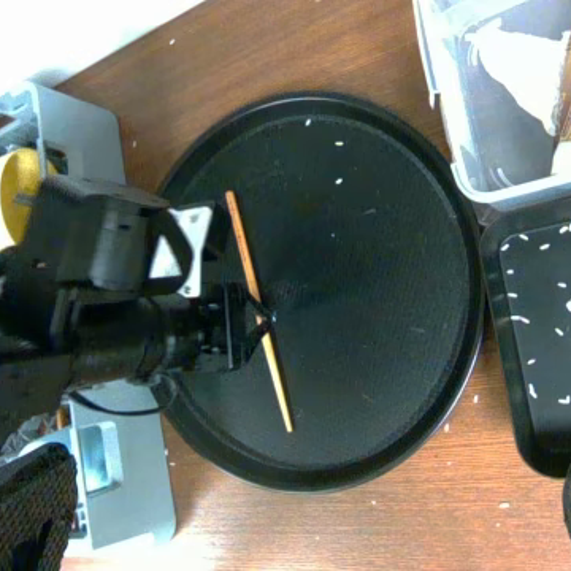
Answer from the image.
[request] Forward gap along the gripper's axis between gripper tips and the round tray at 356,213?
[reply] Approximately 37.3 centimeters
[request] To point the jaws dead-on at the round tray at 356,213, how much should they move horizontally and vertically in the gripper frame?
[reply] Right: 3.2 centimeters, down: 6.2 centimeters
